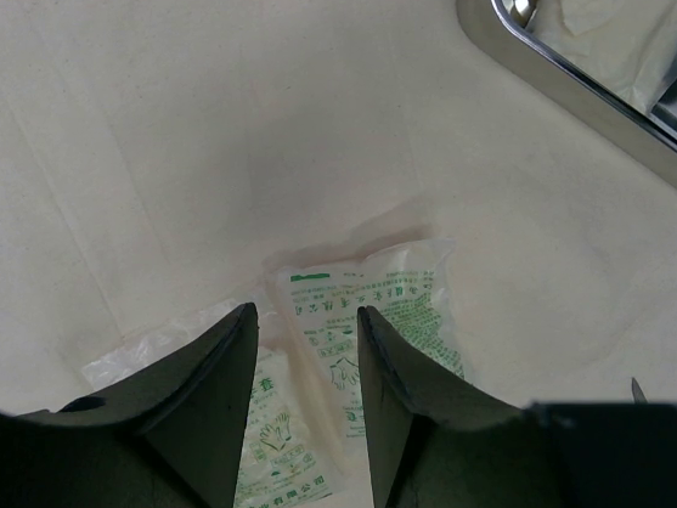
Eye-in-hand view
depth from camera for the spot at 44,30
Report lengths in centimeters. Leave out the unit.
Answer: 20.1
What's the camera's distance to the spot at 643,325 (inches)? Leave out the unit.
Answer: 11.6
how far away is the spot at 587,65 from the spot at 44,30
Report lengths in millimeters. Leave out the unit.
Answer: 249
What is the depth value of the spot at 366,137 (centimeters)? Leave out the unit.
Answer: 23.8
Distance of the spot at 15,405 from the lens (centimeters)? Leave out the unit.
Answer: 22.7
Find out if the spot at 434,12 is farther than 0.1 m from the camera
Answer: yes
